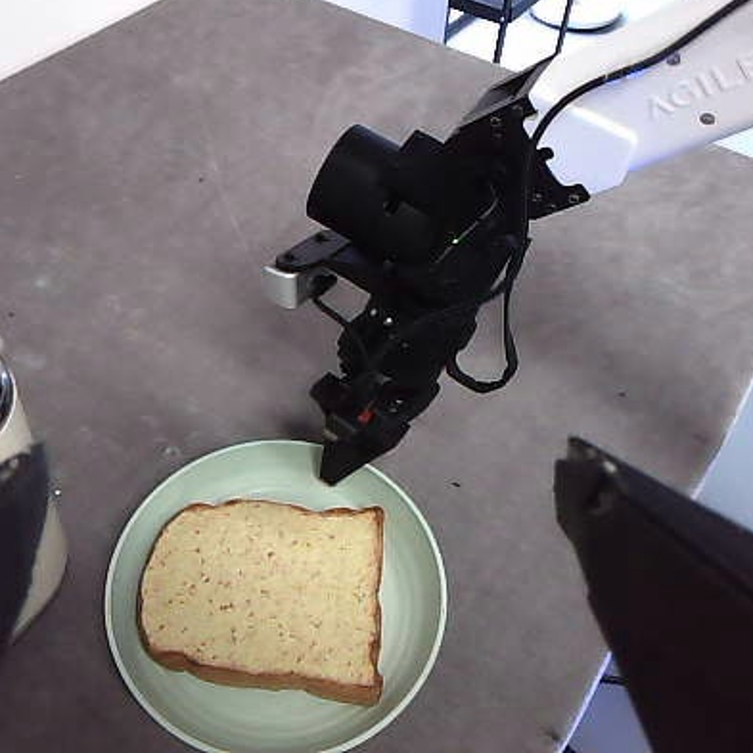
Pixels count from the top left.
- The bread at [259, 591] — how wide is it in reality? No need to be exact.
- Approximately 14 cm
